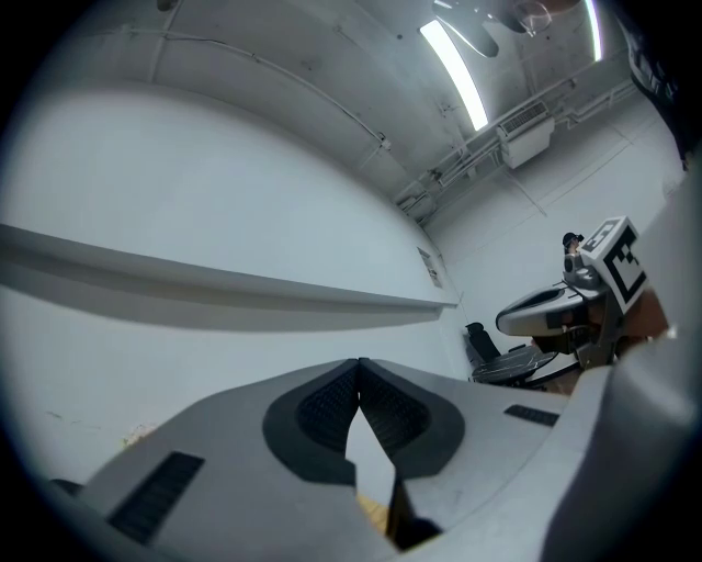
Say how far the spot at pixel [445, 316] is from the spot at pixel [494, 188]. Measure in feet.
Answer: 7.8ft.
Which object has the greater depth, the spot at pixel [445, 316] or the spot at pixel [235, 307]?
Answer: The spot at pixel [445, 316].
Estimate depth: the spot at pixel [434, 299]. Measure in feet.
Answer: 5.1ft.
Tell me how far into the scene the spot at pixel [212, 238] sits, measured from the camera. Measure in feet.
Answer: 1.4ft.
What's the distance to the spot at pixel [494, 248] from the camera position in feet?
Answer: 6.6ft.
